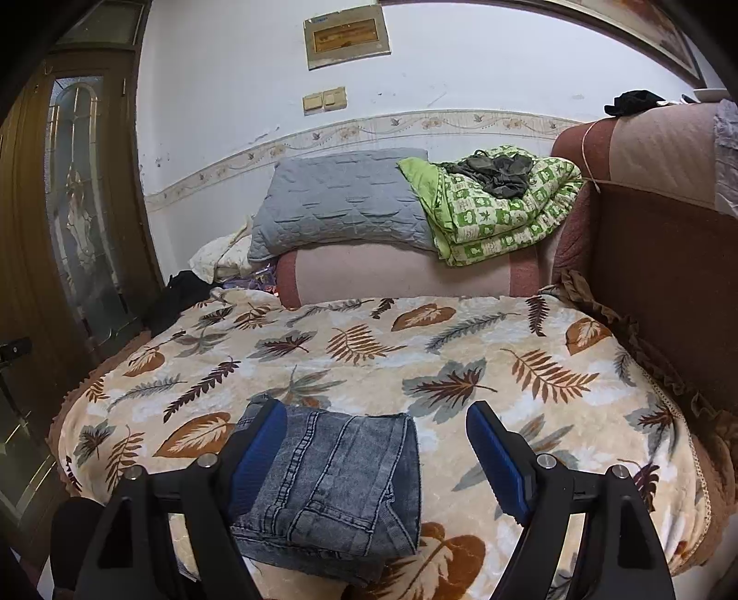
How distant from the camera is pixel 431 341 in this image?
573 mm

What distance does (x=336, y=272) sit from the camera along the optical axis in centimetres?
81.8

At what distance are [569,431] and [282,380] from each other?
495 mm

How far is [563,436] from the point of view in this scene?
298 mm

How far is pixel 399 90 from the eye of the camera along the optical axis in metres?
0.765

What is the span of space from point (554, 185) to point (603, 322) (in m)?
0.367

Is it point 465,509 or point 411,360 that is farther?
point 411,360

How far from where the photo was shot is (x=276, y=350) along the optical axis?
0.621 m

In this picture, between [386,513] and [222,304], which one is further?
[222,304]

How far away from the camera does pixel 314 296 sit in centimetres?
84.9

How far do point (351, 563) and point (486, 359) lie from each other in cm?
40.2

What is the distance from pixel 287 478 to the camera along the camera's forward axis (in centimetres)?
25.4

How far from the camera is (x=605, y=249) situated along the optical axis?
549 mm

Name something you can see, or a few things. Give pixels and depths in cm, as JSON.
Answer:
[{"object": "grey pillow", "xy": [342, 203], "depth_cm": 75.6}, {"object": "leaf-print blanket", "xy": [461, 351], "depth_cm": 52.0}, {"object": "pants", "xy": [337, 485], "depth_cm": 25.3}, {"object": "green patterned quilt", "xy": [503, 208], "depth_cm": 58.8}, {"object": "pink bolster", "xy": [401, 273], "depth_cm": 77.4}]

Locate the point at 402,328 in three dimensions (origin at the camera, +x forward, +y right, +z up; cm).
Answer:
(63.9, 6.7, -0.8)

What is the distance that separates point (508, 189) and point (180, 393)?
89.7 cm

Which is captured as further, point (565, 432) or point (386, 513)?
point (565, 432)

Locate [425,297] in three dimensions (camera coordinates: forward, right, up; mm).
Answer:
(772, 146, 79)
